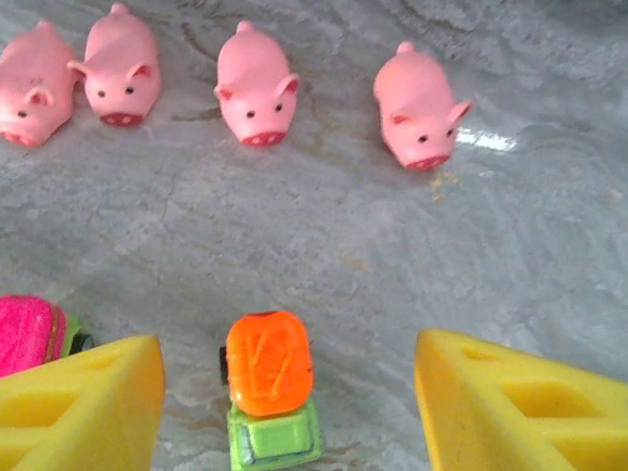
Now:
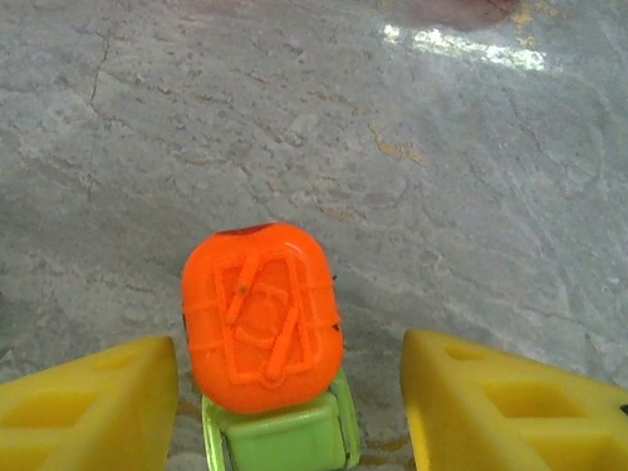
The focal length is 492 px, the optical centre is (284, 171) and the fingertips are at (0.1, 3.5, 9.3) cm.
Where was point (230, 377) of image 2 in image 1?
[251, 394]
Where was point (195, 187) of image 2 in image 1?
[226, 280]
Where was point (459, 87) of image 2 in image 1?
[394, 225]
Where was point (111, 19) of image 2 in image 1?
[176, 166]
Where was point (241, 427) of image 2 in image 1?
[255, 423]
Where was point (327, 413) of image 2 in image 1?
[302, 419]
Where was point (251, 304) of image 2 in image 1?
[264, 355]
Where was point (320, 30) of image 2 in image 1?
[310, 183]
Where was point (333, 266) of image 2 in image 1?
[311, 336]
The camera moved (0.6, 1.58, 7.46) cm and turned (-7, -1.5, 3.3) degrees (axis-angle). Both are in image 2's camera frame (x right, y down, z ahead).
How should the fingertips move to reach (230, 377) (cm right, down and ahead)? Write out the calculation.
Match in image 1: (251, 394)
Lens distortion: small
Corrected for the turn = (251, 394) rotated by (7, 1.5, -3.3) degrees = (276, 326)
Parallax in y = 326 - 377 = -51 px
Pixels from centre = 326 - 171 = 155 px
Depth = (focal length * move down - pixels from centre * move ahead) / parallax = (492 * 1.58 - 155 * 7.46) / (-51) = (777.36 - 1156.3) / (-51) = -378.94 / (-51) = 7.4 cm
Right of the camera = (x - centre x) * depth / focal length = (230 - 284) * 7.4 / 492 = -0.8 cm
Down from the camera = (y - centre y) * depth / focal length = (377 - 171) * 7.4 / 492 = 3.1 cm
Offset = (right, down, depth) - fingertips = (-0.8, 3.1, 7.4) - (0.1, 3.5, 9.3) = (-0.9, -0.4, -1.9) cm
Is that point where the fingertips would close? maybe
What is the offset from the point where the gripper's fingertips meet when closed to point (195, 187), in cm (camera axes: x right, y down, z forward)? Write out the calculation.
Match in image 1: (226, 280)
Lens distortion: small
Corrected for the turn = (226, 280) rotated by (7, 1.5, -3.3) degrees = (245, 221)
Parallax in x = 245 - 195 = 50 px
Pixels from centre = 245 - 284 = -39 px
Depth = (focal length * move right - pixels from centre * move ahead) / parallax = (492 * 0.6 - (-39) * 7.46) / 50 = (295.2 - (-290.94)) / 50 = 586.14 / 50 = 11.7 cm
Right of the camera = (x - centre x) * depth / focal length = (195 - 284) * 11.7 / 492 = -2.1 cm
Down from the camera = (y - centre y) * depth / focal length = (187 - 171) * 11.7 / 492 = 0.4 cm
Offset = (right, down, depth) - fingertips = (-2.1, 0.4, 11.7) - (0.1, 3.5, 9.3) = (-2.2, -3.1, 2.4) cm
Is that point where the fingertips would close? no
